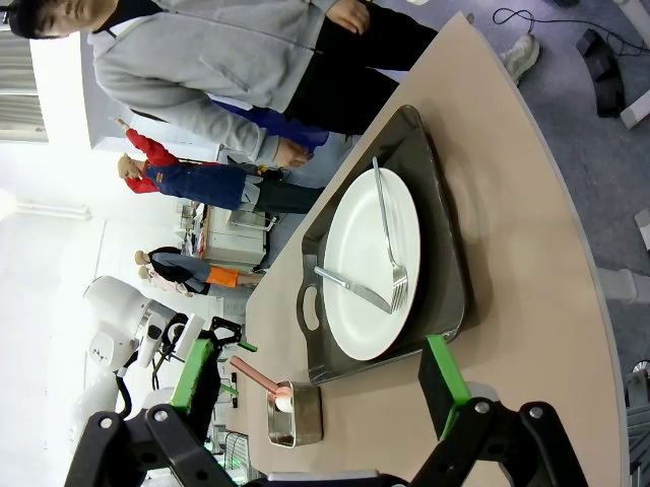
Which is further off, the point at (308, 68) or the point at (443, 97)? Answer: point at (308, 68)
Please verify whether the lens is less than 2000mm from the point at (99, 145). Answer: no
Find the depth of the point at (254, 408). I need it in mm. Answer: 1075
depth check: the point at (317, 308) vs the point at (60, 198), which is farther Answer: point at (60, 198)
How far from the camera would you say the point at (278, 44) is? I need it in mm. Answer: 750
